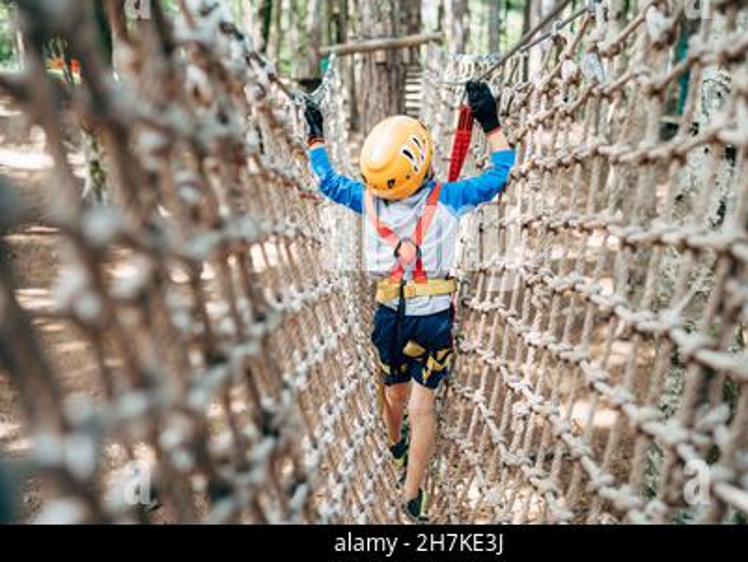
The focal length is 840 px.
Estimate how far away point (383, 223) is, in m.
2.570
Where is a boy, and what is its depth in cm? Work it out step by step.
Position in the image: (411, 264)
Edge pixels: (411, 118), (411, 518)
Span in pixels = 518 - 118 = 400 px
True span ≈ 123.0 cm
Distance = focal length * true span / span in pixels = 840 * 123.0 / 400 = 258.3 cm
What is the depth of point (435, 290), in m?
2.608
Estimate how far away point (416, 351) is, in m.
2.660
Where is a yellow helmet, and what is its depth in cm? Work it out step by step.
Position in the image: (396, 157)
Edge pixels: (383, 198), (409, 116)
Span in pixels = sqrt((409 - 383)^2 + (198 - 116)^2) = 86 px
True span ≈ 25.0 cm
Distance = focal length * true span / span in pixels = 840 * 25.0 / 86 = 244.2 cm
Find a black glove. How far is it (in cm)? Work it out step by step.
Position in the image: (484, 105)
Edge pixels: (472, 81), (493, 129)
Span in pixels = sqrt((493 - 472)^2 + (129 - 81)^2) = 52 px
True span ≈ 15.8 cm
Distance = focal length * true span / span in pixels = 840 * 15.8 / 52 = 255.2 cm
